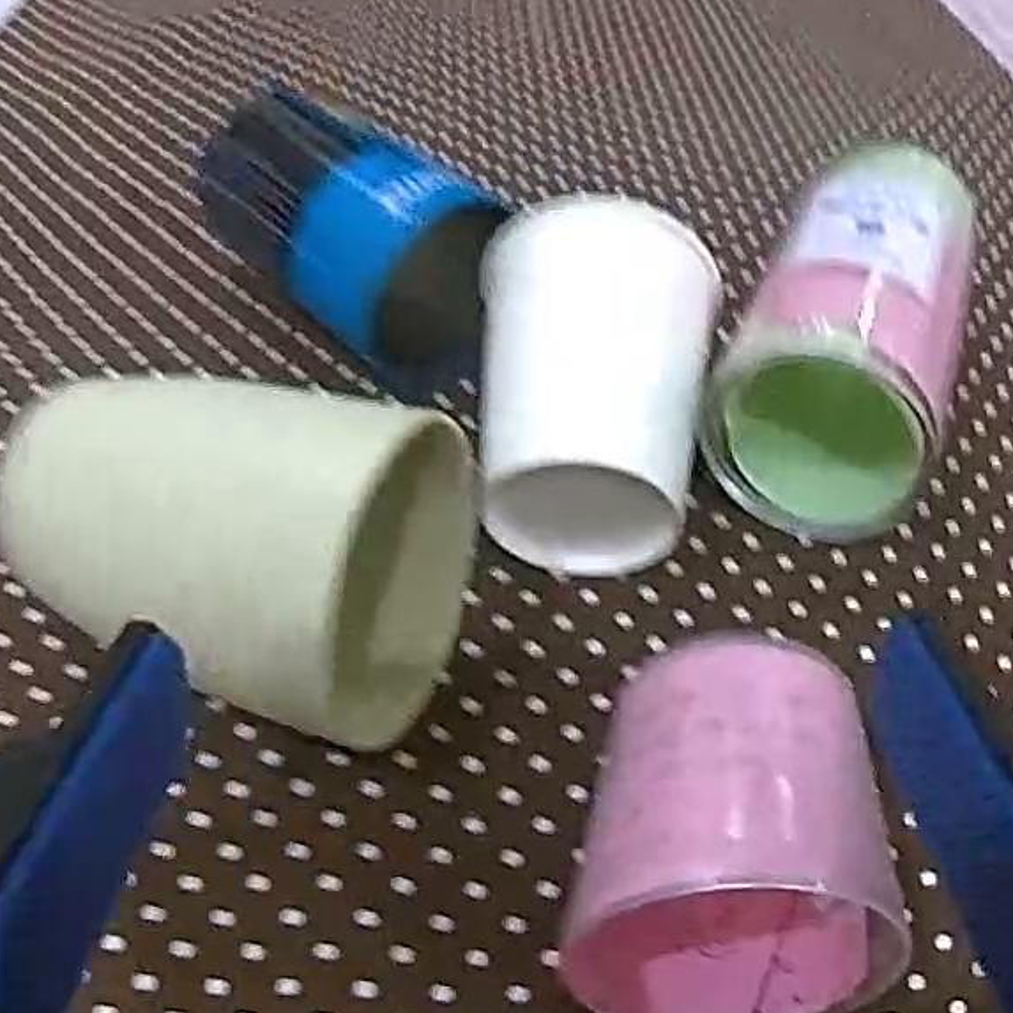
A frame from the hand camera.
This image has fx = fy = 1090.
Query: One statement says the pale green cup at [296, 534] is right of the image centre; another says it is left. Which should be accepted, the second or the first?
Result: the second
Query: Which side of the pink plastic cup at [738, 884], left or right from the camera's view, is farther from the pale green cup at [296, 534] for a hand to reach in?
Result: right
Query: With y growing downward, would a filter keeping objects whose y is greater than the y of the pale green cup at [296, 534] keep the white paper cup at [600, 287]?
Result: no
